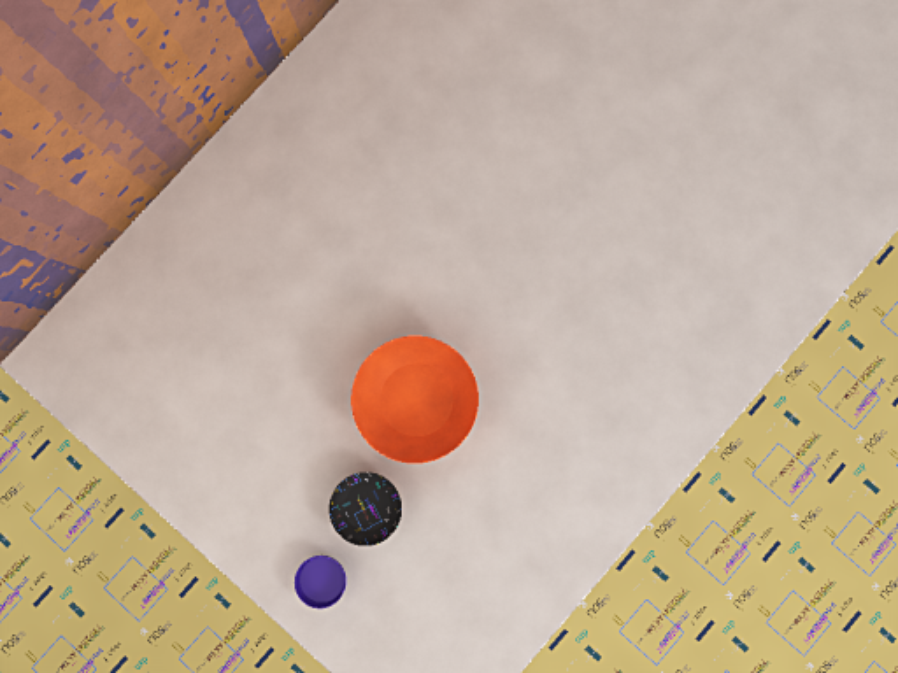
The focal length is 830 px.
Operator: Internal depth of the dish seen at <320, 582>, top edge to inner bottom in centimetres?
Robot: 1.7
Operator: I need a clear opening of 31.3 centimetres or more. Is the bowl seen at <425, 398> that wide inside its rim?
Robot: No
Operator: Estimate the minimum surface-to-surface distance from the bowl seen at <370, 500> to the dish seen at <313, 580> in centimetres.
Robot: 3.0
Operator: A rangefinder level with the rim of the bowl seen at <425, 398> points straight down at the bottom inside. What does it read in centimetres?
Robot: 5.3
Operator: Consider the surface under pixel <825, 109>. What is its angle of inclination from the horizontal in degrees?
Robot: 0
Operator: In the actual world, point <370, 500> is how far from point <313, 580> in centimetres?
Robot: 12.6
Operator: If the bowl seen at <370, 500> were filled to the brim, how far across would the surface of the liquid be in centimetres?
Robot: 9.1
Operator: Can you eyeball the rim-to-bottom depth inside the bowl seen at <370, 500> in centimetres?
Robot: 2.6
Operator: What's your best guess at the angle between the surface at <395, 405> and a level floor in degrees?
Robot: 0
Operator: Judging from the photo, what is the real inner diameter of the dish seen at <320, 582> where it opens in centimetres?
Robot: 6.3
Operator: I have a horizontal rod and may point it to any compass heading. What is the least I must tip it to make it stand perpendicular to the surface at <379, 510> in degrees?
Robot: 89
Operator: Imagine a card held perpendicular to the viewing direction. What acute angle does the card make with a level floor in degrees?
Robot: 5
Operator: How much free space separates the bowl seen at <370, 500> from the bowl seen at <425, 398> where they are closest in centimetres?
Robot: 3.1
